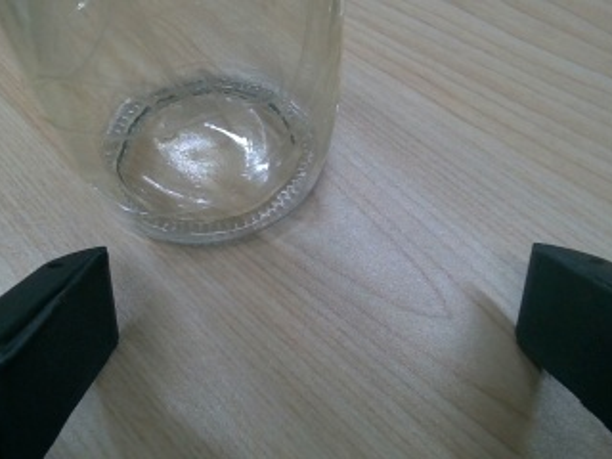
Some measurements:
Going straight from the surface at [415, 31] to the surface at [345, 48] covers 0.026 m.
The range from the camera to the surface at [77, 354] is 0.066 m.
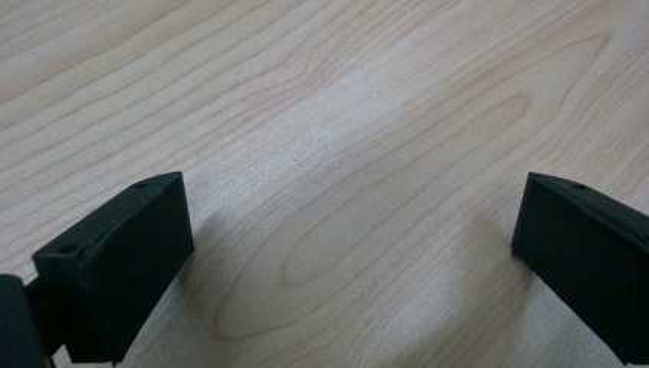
Going straight from the surface at [458, 160] to the surface at [469, 29] covers 0.060 m.
The range from the camera to the surface at [513, 236] is 0.096 m.
